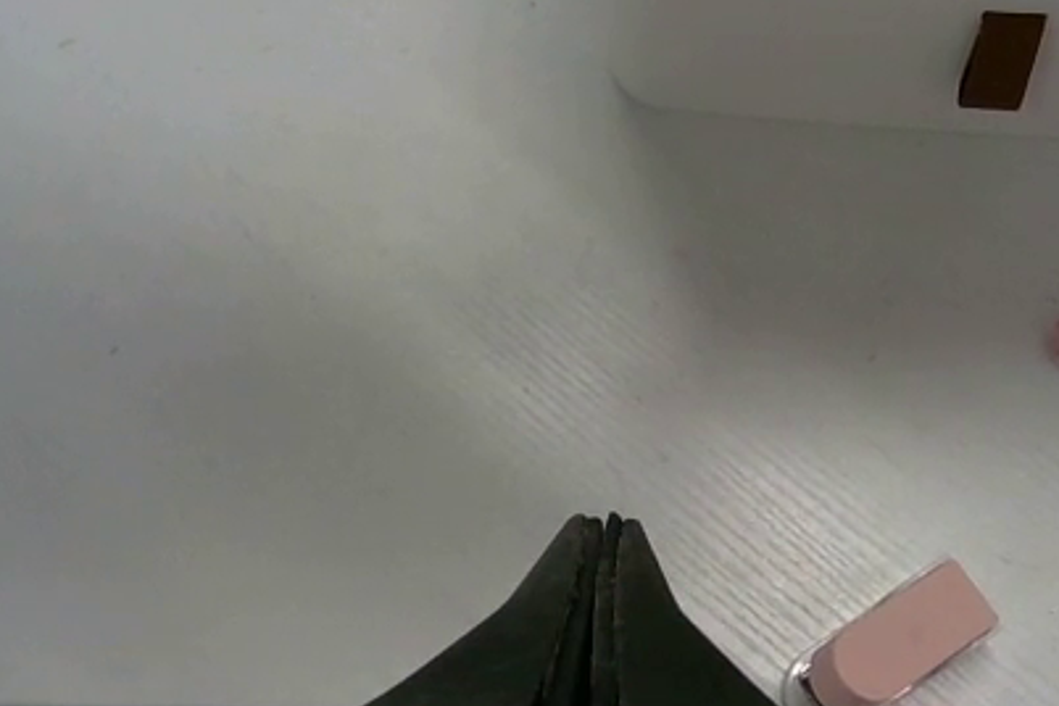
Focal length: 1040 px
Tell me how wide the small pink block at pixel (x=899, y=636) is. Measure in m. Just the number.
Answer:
0.023
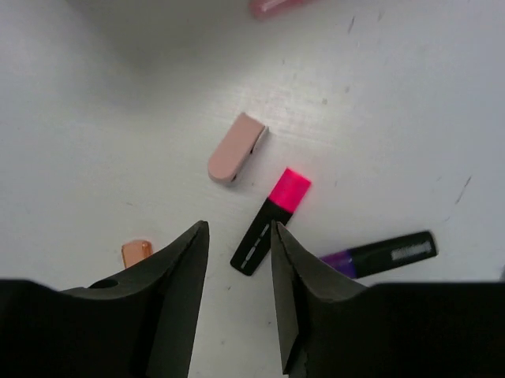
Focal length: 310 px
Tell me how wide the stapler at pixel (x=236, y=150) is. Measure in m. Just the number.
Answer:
0.025
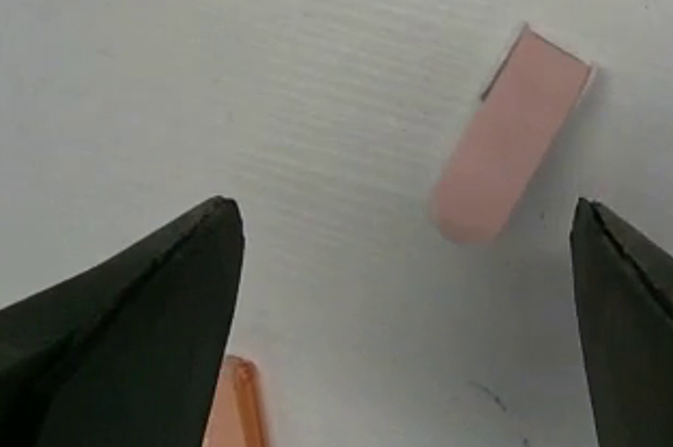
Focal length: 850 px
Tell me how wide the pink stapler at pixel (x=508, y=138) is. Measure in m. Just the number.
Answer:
0.023
